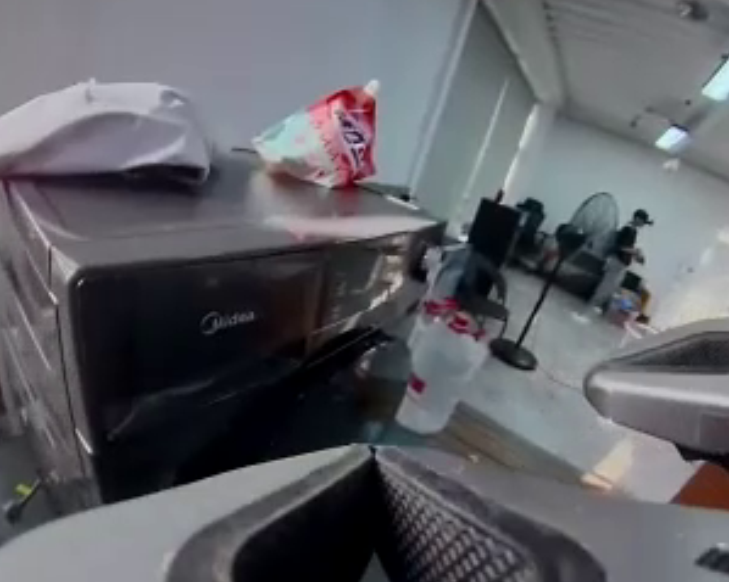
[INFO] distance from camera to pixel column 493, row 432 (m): 1.67
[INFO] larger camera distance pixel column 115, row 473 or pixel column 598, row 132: pixel column 598, row 132
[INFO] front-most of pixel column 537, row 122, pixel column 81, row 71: pixel column 81, row 71
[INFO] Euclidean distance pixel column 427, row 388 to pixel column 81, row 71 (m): 1.52
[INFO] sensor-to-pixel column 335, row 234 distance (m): 0.35
